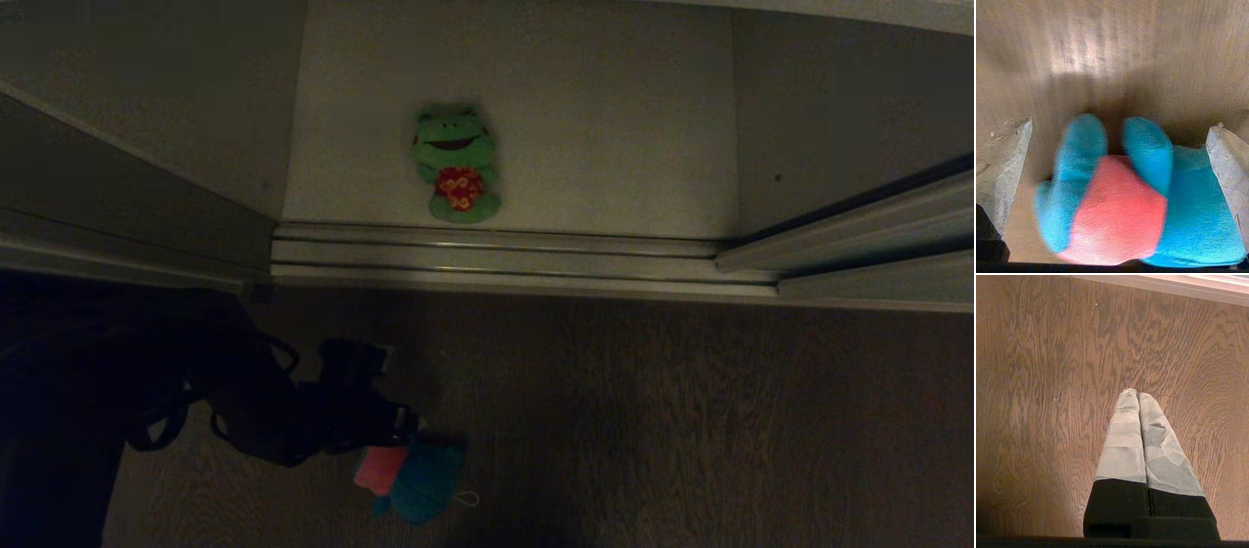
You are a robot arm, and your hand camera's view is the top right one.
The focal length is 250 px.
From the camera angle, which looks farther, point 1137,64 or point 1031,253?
point 1031,253

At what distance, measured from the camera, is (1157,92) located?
0.167 metres

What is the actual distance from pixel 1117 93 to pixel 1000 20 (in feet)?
0.254

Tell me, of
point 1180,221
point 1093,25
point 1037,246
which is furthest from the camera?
point 1037,246

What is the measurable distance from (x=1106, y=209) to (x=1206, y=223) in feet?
0.220

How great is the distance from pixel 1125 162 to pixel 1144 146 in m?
0.019

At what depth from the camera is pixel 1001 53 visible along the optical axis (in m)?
0.120

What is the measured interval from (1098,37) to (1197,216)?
123 millimetres

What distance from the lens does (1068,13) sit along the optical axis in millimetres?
115

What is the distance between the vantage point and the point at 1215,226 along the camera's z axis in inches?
6.20

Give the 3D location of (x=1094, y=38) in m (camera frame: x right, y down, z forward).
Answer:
(-0.010, -0.050, 0.127)

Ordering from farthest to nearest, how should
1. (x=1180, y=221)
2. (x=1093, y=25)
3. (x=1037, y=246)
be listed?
(x=1037, y=246)
(x=1180, y=221)
(x=1093, y=25)

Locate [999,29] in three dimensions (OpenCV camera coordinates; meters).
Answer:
(-0.052, -0.050, 0.111)

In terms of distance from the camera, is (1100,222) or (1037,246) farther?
(1037,246)

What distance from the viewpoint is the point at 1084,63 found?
0.447 feet

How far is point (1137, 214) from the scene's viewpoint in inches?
5.57

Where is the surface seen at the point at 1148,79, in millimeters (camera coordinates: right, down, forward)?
(22, -36, 156)

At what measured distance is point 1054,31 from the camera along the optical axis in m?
0.119

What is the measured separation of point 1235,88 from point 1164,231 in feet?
0.372

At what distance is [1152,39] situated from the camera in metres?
0.136

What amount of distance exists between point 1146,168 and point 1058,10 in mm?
94

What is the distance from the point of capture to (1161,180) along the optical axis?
0.486ft

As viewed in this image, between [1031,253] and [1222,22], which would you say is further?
[1031,253]
